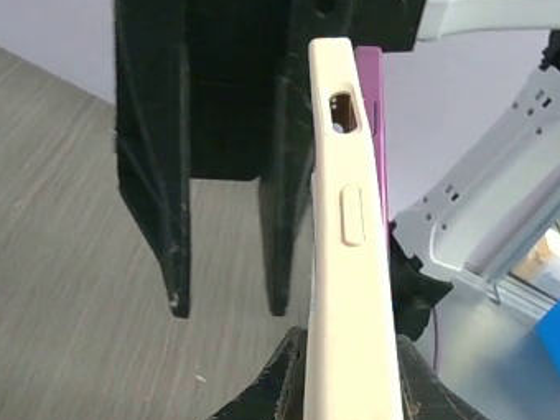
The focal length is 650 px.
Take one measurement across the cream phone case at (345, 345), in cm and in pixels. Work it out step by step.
Actual span ≈ 1.2 cm
Edges: (309, 347), (394, 343)
Apparent span = √((394 - 309)² + (347 - 343)²) = 85 px
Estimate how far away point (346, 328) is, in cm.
9.1
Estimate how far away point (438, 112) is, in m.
0.84
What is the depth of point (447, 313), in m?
0.84
